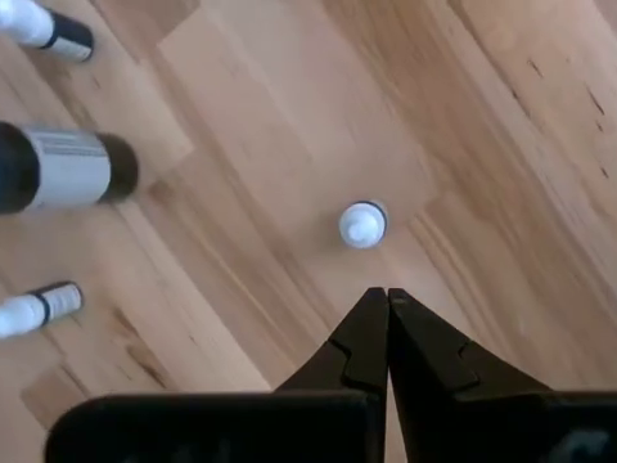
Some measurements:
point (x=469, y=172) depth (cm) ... 18.1
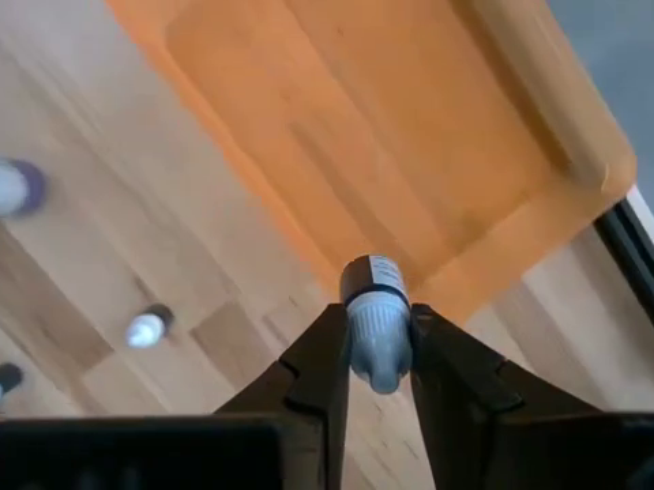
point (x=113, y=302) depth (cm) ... 28.7
